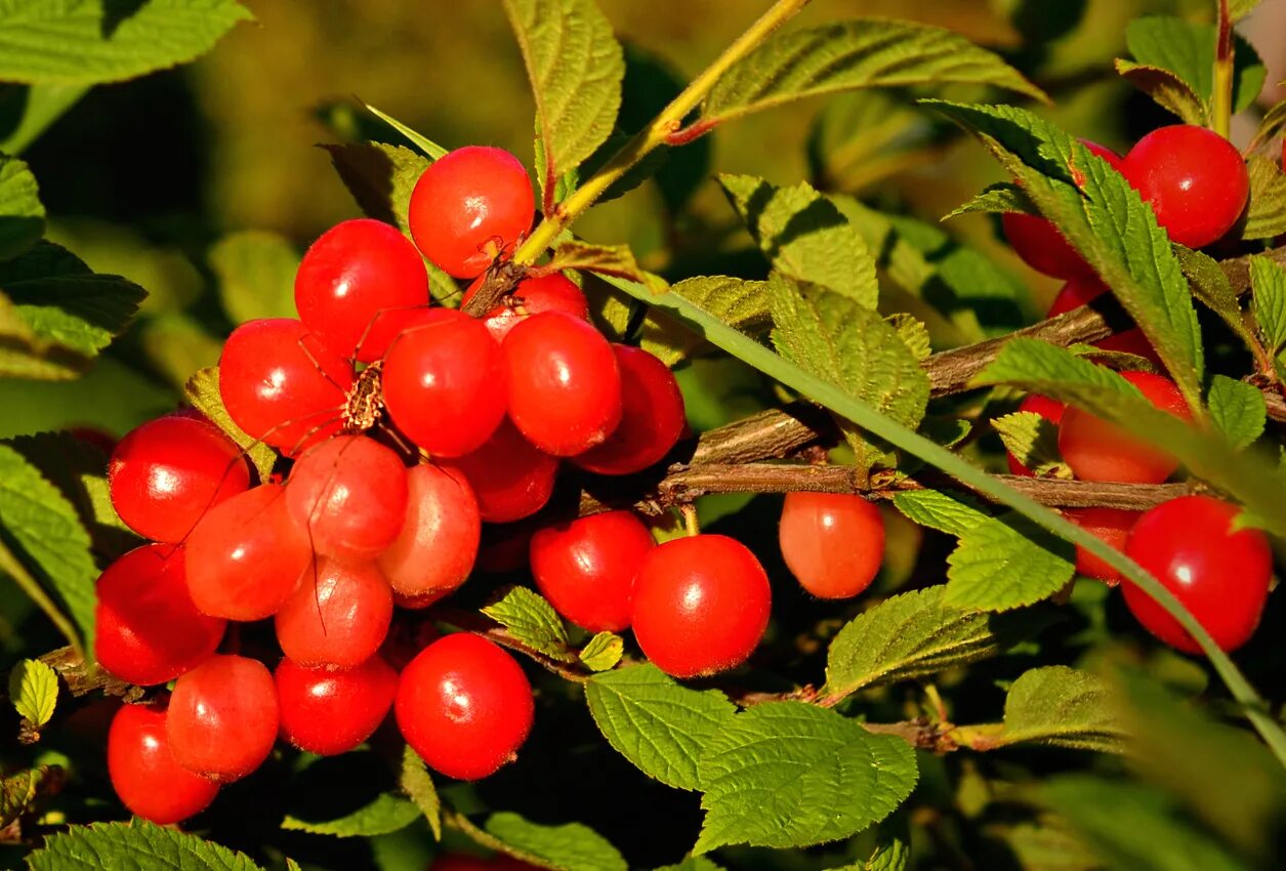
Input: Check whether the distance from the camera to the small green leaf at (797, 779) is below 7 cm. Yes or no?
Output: No
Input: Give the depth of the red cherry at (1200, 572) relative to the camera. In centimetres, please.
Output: 16.4 cm
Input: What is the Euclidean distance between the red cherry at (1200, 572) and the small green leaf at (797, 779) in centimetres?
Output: 4.0 cm
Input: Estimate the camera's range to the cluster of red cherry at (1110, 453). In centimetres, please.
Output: 17.6 cm
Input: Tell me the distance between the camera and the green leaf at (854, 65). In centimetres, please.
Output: 15.7 cm
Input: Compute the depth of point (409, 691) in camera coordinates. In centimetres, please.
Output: 17.8 cm
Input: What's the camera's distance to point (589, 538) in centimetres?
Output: 18.0 cm
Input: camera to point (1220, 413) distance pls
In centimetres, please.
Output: 16.9 cm
